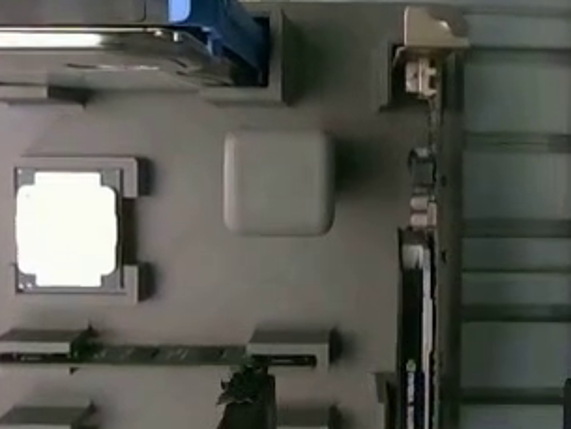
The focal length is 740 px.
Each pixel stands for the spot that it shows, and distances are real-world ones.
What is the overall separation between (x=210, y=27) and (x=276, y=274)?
0.170 metres

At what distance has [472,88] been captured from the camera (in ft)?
1.076

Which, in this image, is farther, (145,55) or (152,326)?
(152,326)

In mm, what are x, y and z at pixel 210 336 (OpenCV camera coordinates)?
(-33, 55, 346)

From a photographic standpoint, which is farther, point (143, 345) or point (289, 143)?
point (143, 345)

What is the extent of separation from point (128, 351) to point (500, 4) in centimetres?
22.8

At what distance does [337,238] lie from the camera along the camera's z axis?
1.106 feet

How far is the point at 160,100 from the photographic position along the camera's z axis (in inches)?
13.33

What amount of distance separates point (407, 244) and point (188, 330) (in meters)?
0.128

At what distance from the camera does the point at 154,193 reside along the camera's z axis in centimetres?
34.3

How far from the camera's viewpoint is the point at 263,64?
0.987ft

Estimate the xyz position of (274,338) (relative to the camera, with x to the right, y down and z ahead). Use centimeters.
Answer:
(-0.4, 5.4, 33.0)

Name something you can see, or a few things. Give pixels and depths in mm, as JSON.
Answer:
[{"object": "gpu", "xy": [418, 296], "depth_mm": 259}]

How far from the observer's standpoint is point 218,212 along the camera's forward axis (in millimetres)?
341

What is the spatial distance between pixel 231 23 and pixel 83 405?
20.8 cm

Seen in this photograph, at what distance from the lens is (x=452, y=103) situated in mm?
320

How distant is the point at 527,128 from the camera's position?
0.326m

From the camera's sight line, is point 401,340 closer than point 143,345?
Yes
